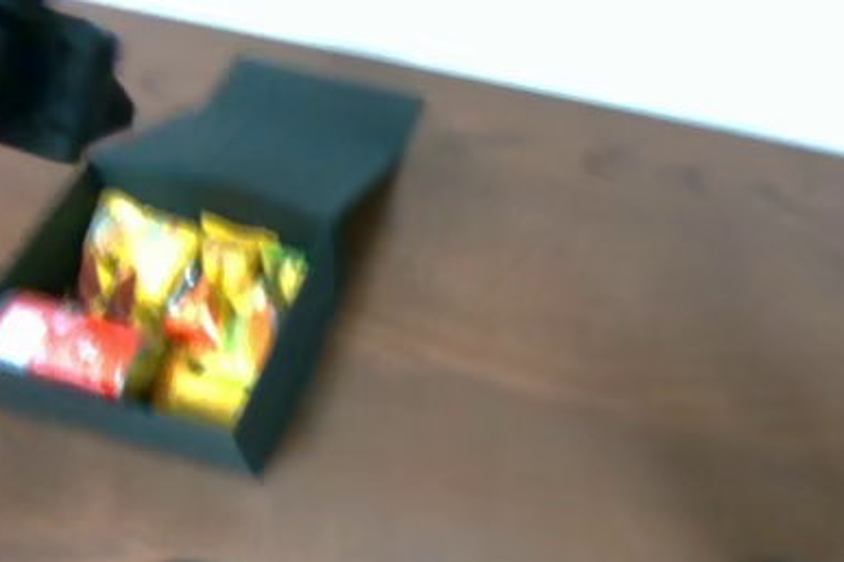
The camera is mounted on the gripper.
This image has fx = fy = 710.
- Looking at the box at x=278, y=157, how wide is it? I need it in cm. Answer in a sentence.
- The true width of the box at x=278, y=157 is 21 centimeters.
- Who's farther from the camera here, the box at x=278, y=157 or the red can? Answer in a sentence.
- For the box at x=278, y=157 versus the red can, the deeper object is the box.
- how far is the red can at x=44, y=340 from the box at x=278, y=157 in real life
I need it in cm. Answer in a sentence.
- The estimated distance from the red can at x=44, y=340 to the box at x=278, y=157 is 28 centimeters.
